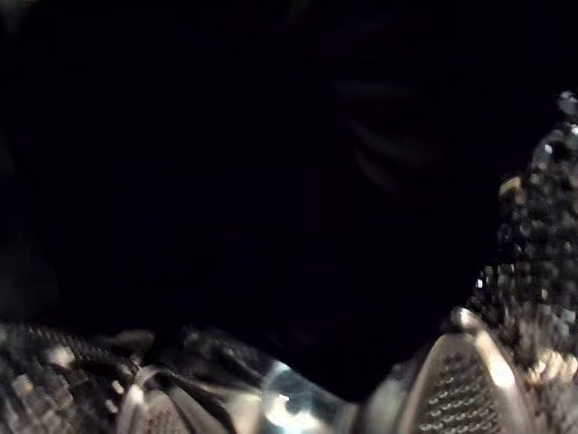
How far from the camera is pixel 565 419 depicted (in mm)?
76

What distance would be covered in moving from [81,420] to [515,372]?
0.229 feet

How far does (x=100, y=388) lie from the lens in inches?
1.97

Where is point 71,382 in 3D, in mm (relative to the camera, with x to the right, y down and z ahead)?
(-38, 26, 49)

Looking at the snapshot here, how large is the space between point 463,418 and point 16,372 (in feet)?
0.237

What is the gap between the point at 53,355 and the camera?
0.160ft

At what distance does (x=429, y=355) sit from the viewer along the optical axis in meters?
0.047

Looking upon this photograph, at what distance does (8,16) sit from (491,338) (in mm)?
117

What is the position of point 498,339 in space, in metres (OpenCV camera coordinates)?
(0.034, 0.018, 0.048)

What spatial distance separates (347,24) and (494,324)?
0.239 feet

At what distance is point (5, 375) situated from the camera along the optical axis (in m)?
0.044

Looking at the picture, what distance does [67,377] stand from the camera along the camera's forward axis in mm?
49

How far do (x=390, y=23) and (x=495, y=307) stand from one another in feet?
0.226

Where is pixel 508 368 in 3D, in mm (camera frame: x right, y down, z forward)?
(33, 21, 44)

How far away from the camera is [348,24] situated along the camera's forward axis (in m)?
0.069

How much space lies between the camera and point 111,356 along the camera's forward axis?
0.053 meters

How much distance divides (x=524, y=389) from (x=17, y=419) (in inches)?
3.08

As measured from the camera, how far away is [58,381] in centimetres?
4.8
